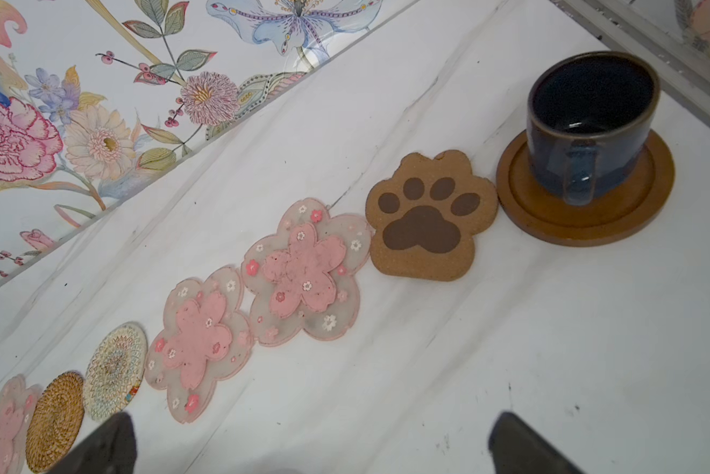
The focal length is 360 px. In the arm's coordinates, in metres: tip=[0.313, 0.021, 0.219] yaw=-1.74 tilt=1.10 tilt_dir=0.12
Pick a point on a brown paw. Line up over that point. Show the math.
Brown paw: at (426, 215)
Where the gripper would land: (448, 452)
Offset right in the image ~ 0.017 m (measured in the arm's xy plane; from this camera angle, the point appears left of the landing spot)
Offset up in the image ~ 0.172 m
Image right, in the arm's axes = (cos(yaw), sin(yaw)) = (cos(-1.74), sin(-1.74)) = (-0.168, -0.986)
Image up, in the arm's axes = (-sin(yaw), cos(yaw)) = (0.986, -0.168)
Move = offset right * image right + offset up * image up = 0.017 * (-0.168, -0.986) + 0.172 * (0.986, -0.168) = (0.167, -0.046) m
Target = tip + move = (0.313, 0.021) + (0.167, -0.046) = (0.480, -0.025) m
Length of the move = sqrt(0.167**2 + (-0.046)**2) = 0.173 m
Lined up before the move (within 0.02 m)? 0.173 >= 0.02, so no
